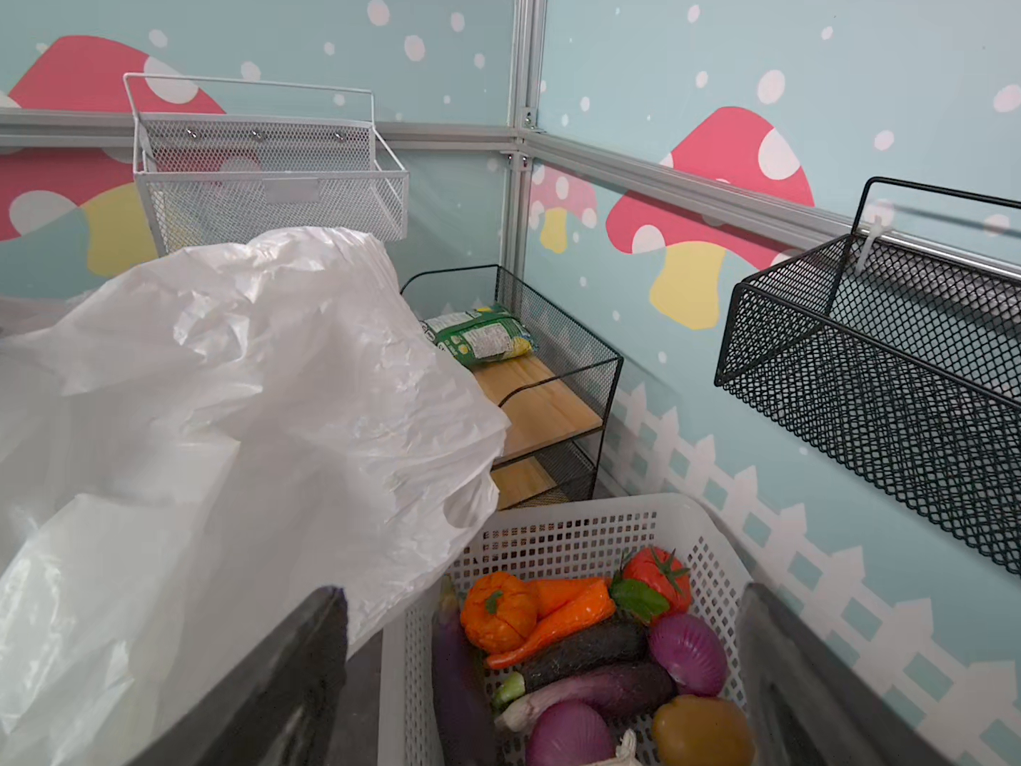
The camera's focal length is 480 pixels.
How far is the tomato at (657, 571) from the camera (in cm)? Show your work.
Physical size ≈ 7.3 cm
Edges: (635, 555), (692, 597)
Size in the image = √((692 - 635)² + (597 - 555)²) = 71 px
Distance from the camera = focal length · physical size / size in the image = 480 · 7.3 / 71 = 49.4 cm
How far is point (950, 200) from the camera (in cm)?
37.0
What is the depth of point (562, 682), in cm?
45.1
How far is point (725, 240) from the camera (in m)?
0.537
